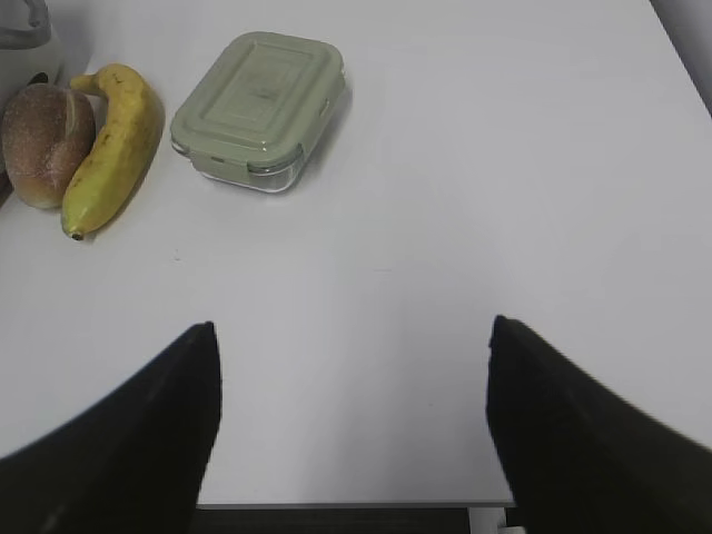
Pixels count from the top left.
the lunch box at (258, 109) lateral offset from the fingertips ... 6.4 cm to the left
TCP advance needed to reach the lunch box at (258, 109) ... 31.1 cm
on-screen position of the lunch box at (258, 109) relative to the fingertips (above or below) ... above
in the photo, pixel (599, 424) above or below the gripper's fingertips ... below
